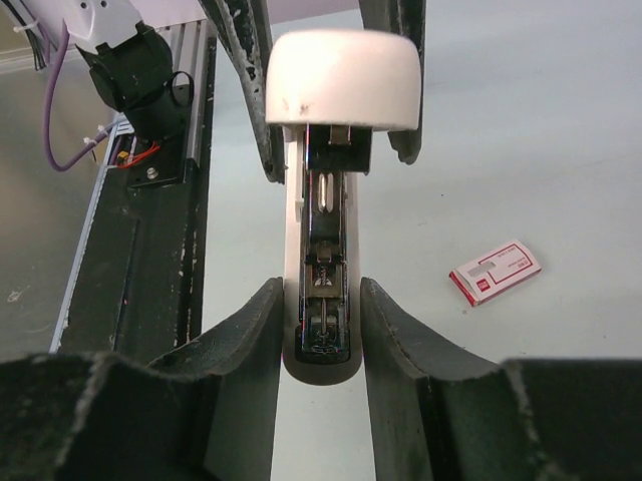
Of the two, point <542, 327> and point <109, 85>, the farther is point <109, 85>.
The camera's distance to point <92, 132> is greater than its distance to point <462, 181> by 13 centimetres.
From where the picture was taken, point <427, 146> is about 48 centimetres away.
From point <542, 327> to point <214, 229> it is 34 centimetres.
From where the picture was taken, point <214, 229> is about 44 centimetres away.
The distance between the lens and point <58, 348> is 38 centimetres.
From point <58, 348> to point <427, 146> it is 45 centimetres.
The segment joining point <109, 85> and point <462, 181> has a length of 40 centimetres.
